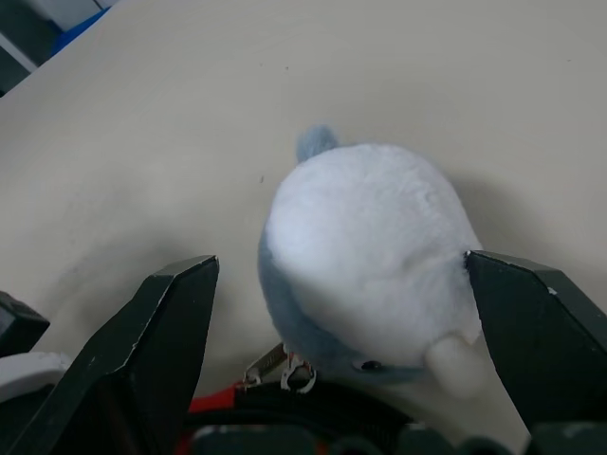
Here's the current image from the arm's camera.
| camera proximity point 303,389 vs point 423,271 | point 423,271 |
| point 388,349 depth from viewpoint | 92 millimetres |
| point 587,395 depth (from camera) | 62 millimetres |
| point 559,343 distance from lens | 67 millimetres |
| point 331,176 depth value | 107 millimetres |
